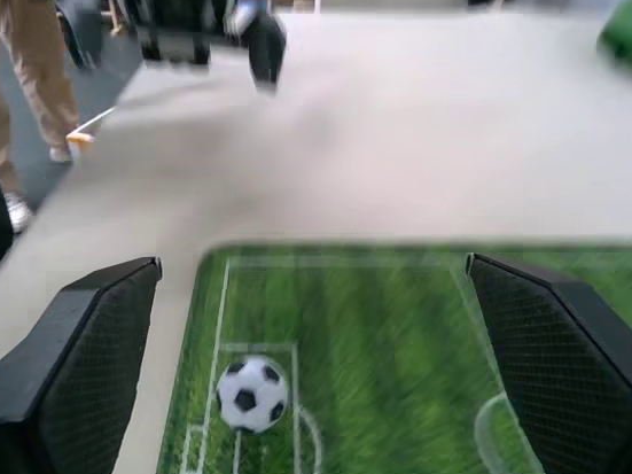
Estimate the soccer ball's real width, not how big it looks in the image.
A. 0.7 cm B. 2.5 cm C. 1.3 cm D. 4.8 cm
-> B.
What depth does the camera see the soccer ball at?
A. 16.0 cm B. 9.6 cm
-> A.
